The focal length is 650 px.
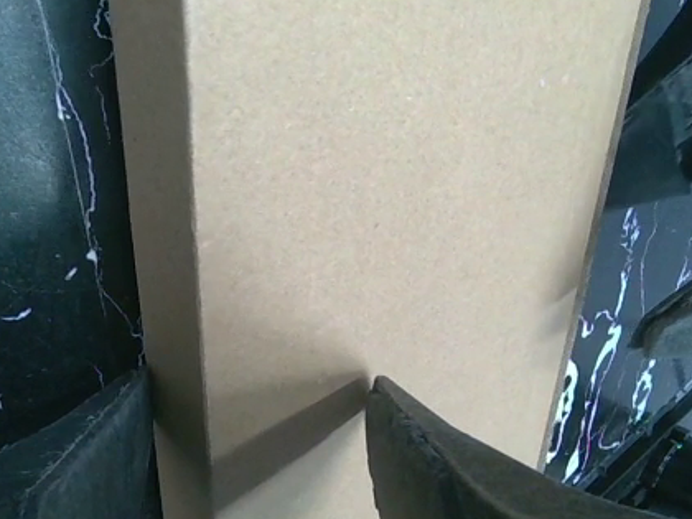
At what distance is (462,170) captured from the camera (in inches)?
5.88

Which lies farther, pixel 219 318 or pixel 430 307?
pixel 430 307

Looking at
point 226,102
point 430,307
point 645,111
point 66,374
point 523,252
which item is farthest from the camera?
point 645,111

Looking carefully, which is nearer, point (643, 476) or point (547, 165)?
point (547, 165)

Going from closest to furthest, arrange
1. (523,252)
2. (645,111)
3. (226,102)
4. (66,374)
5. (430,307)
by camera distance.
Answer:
(226,102)
(66,374)
(430,307)
(523,252)
(645,111)

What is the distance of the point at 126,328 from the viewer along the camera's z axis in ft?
0.449

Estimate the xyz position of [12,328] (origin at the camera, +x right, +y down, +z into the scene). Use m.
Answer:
(-0.065, 0.013, 0.118)

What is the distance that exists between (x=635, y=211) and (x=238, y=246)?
0.823 feet

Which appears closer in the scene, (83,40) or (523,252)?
(83,40)

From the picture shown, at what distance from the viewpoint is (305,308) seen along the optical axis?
0.421 ft

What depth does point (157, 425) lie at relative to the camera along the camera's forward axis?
0.138 metres

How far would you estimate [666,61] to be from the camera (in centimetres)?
21.3

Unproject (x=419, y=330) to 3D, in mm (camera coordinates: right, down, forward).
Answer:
(17, 17, 158)

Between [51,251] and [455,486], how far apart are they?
0.086m

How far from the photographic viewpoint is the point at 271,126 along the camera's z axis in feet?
0.357

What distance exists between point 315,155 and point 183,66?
0.030 metres

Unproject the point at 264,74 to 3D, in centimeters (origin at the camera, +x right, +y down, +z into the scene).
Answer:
(-1.3, -3.0, 10.5)

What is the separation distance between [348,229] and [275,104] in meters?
0.032

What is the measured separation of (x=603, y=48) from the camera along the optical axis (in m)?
0.174

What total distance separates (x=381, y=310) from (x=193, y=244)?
5.3cm

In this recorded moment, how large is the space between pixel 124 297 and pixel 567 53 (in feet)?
0.387

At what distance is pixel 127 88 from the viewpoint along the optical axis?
0.358 feet

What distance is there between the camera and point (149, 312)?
125mm
